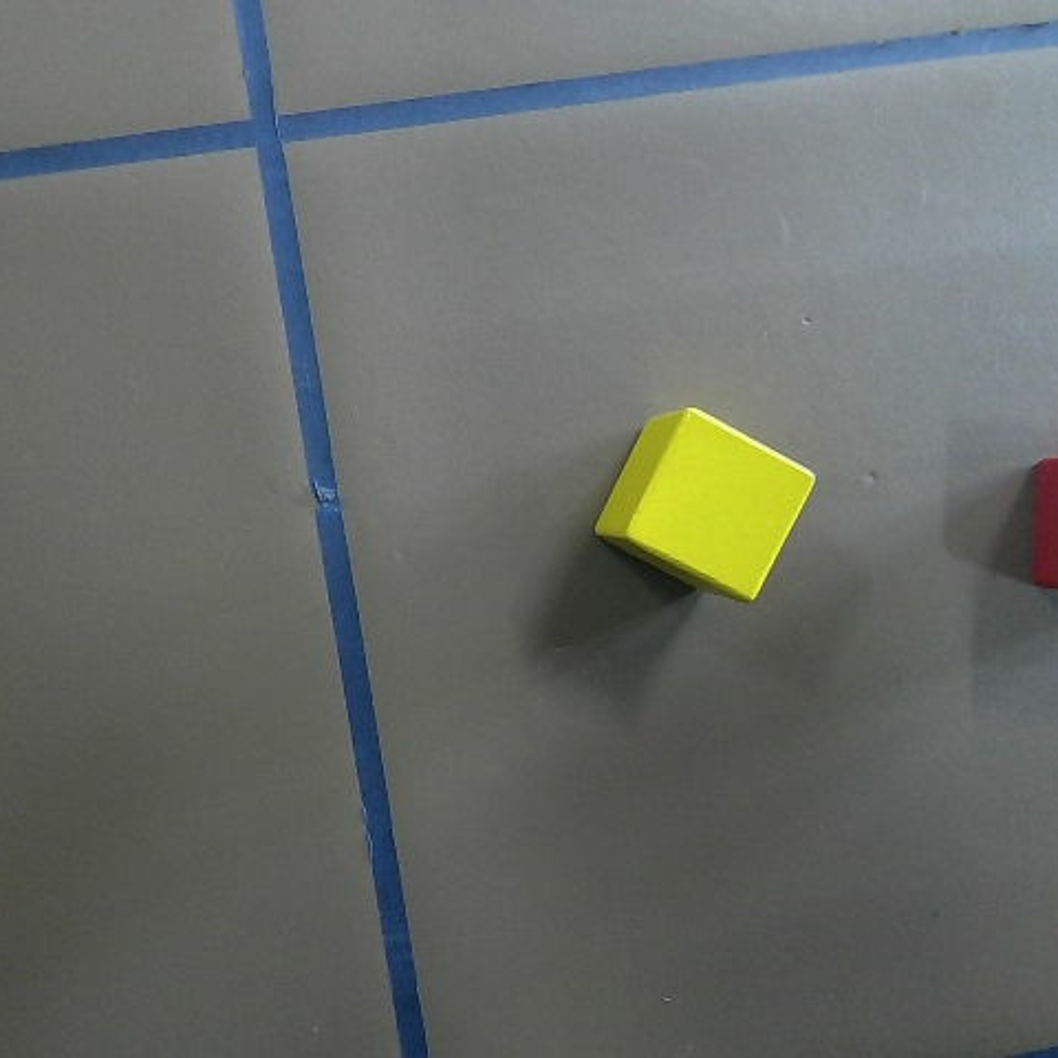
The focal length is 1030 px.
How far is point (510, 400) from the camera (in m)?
0.379
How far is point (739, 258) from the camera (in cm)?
38.4
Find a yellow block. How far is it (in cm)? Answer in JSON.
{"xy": [706, 501], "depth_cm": 33.5}
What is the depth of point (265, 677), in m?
0.373
